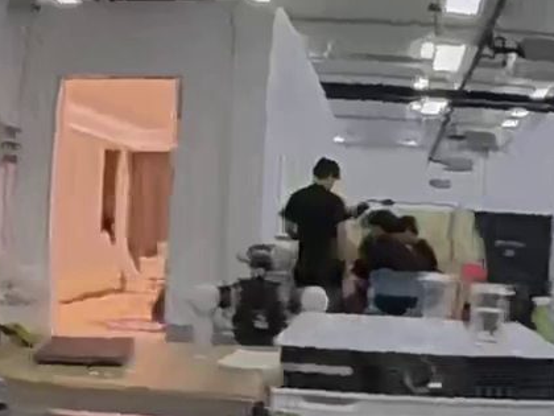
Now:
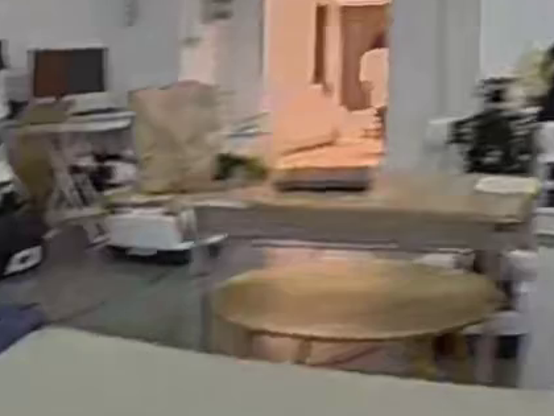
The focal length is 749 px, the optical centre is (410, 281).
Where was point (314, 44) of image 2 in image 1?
[102, 188]
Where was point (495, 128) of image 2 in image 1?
[260, 294]
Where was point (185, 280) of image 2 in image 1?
out of view
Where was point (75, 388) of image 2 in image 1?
out of view
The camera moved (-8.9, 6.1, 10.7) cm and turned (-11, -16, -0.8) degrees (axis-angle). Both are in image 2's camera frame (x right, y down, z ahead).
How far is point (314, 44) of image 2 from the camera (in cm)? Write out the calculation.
Same point in image 1: (102, 188)
Lens distortion: too large to triangulate
Depth ≈ 680.1 cm
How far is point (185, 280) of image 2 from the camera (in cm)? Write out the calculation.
Same point in image 1: out of view, so can't triangulate
Depth ≈ 364.2 cm
